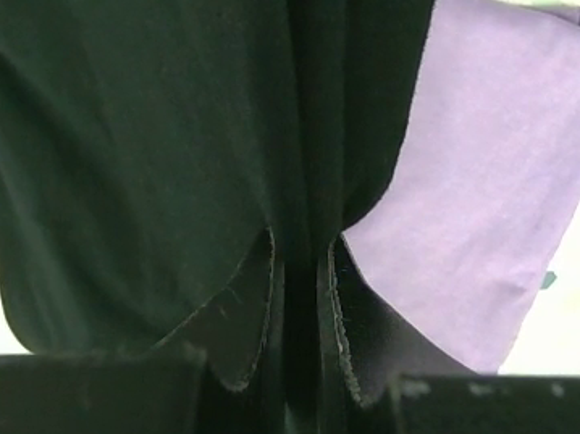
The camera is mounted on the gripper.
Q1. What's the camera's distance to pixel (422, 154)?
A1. approx. 11.8 inches

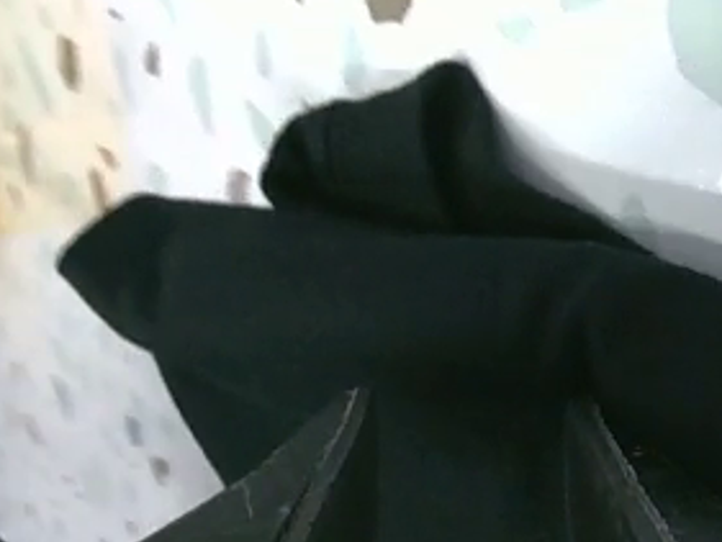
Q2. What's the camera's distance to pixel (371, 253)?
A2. approx. 6.7 inches

